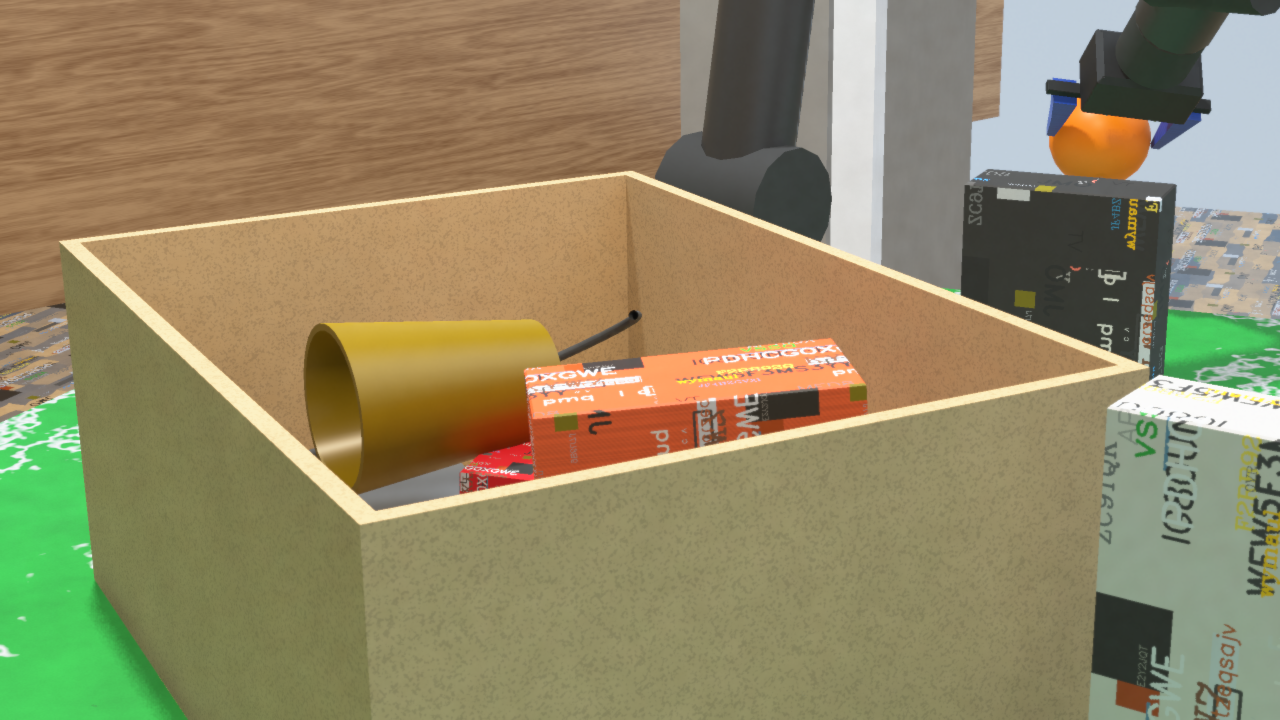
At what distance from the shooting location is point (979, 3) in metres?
6.126

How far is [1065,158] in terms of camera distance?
4.606ft

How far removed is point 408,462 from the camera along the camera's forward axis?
2.652 ft

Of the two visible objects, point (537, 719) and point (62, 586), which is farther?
point (62, 586)

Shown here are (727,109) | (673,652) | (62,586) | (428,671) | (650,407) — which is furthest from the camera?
(727,109)

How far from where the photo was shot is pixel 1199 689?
0.632 meters

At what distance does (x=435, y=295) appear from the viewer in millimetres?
1002

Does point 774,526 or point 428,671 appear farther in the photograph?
point 774,526

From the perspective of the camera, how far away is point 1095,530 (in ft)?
2.350

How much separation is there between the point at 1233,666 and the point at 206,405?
0.366 m

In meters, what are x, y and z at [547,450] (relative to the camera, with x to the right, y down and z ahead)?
(-0.034, 0.033, 0.714)

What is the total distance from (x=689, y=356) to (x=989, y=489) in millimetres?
139

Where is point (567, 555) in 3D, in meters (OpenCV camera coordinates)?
(-0.023, 0.061, 0.611)

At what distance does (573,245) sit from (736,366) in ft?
0.971

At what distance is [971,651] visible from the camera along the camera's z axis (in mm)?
703

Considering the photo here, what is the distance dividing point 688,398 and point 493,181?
4357mm

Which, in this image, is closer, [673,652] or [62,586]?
[673,652]

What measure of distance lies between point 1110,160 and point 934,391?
2.068ft

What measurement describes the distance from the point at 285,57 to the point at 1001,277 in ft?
12.379

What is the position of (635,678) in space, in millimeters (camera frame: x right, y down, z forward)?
(-1, 103, 636)

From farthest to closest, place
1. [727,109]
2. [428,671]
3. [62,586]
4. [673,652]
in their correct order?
[727,109] > [62,586] > [673,652] > [428,671]

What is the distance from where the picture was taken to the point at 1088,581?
2.367 feet

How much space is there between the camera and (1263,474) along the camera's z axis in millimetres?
600
